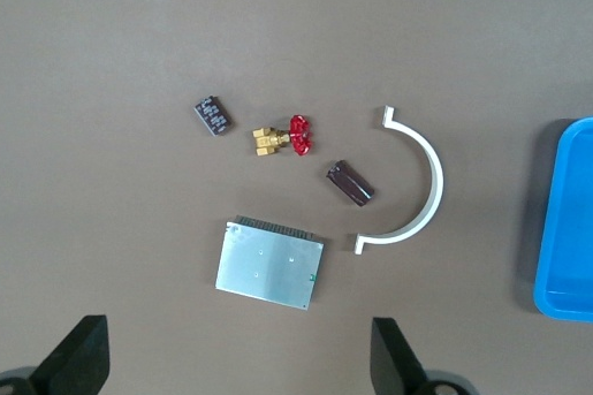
[request] What lateral correction lines the TCP up with the red valve?
1: left: 49 millimeters
2: right: 49 millimeters
[reply] 2
[request] How far would my fingertips travel in a straight line to get to the small dark block at pixel (341,174)?
1: 814 millimeters
2: 120 millimeters
3: 227 millimeters
4: 430 millimeters
[reply] 4
[request] Using the camera on my hand, how far up or down is the red valve from where I point?
1: up: 87 millimeters
2: down: 87 millimeters
[reply] 1
[request] Along the gripper's pointing direction, would the red valve lie beyond a 200 millimeters advance?
1: No
2: Yes
[reply] 2
